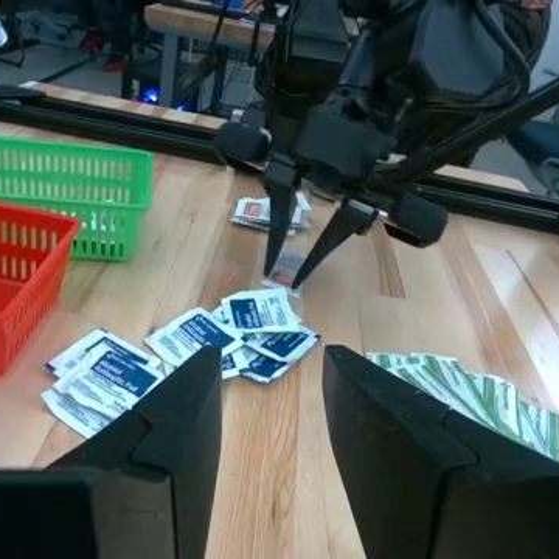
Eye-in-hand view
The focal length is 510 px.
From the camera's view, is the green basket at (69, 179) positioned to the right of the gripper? no
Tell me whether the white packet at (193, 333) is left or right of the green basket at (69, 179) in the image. right
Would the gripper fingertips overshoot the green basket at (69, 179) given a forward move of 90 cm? yes
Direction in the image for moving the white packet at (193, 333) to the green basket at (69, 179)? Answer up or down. up
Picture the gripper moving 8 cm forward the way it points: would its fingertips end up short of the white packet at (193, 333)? yes
